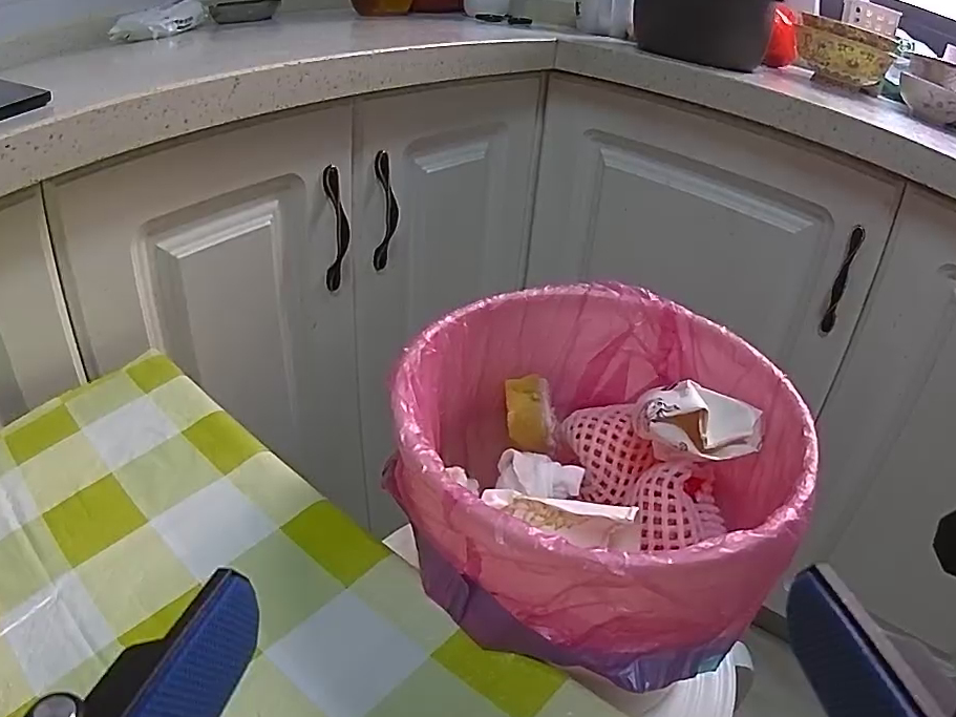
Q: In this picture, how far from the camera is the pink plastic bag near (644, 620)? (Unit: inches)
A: 11.3
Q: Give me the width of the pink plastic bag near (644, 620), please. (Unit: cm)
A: 20.5
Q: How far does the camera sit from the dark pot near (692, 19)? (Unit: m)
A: 0.617
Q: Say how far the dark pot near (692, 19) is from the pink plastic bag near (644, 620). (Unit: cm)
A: 63.2
